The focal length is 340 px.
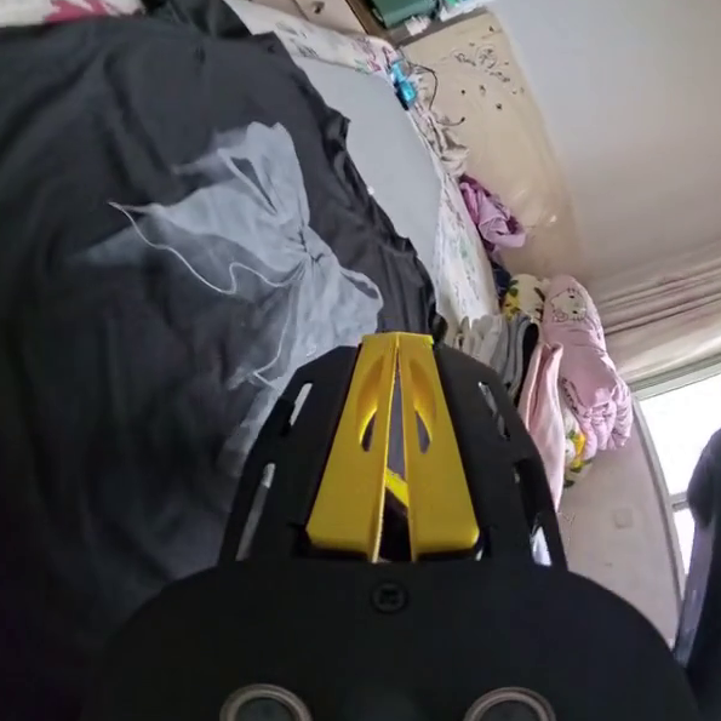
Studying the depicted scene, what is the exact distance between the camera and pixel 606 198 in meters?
1.774

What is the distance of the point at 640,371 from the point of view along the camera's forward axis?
1.646m

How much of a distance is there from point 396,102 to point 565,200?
150.6 cm

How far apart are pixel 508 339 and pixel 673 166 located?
2.336 metres

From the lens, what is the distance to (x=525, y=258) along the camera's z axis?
7.119 ft

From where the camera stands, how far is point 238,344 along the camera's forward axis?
220 mm

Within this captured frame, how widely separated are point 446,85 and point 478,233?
0.908 metres

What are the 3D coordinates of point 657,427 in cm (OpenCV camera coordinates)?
(177.5, 45.3, 154.8)

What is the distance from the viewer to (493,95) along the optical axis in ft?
4.920

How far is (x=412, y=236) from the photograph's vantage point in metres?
0.656

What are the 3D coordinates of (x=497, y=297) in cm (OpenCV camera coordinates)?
(73.0, -33.1, 170.0)

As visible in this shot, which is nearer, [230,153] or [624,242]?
[230,153]

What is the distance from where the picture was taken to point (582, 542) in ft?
4.429

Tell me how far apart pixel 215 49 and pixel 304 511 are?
421mm

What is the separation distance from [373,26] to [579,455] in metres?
2.311

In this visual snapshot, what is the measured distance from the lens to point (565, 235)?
6.666 feet

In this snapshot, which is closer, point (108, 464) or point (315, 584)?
point (315, 584)

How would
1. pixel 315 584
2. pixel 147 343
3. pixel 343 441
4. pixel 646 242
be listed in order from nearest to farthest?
pixel 315 584
pixel 343 441
pixel 147 343
pixel 646 242

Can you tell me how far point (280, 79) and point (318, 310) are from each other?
32.8 cm

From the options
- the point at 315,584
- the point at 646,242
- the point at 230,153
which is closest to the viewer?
the point at 315,584

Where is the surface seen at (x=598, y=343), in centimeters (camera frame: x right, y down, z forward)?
(108.5, -5.9, 132.0)

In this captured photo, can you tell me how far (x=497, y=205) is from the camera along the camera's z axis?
1.841 m

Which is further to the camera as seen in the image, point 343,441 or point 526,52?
point 526,52
